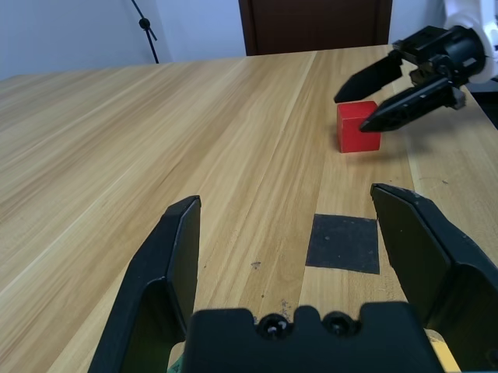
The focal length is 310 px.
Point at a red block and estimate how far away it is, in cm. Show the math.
Position in the image: (352, 113)
Endpoints: (356, 102), (360, 150)
Apparent size = sqrt((360 - 356)^2 + (150 - 102)^2) = 48 px
Real size: about 5.1 cm
Distance from the camera = focal length * real size / apparent size = 310 * 5.1 / 48 = 32.9 cm
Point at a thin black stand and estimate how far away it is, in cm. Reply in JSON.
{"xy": [144, 22], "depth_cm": 160.6}
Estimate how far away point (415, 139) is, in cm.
32.7
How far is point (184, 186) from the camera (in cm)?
31.6
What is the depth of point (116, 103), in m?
0.549
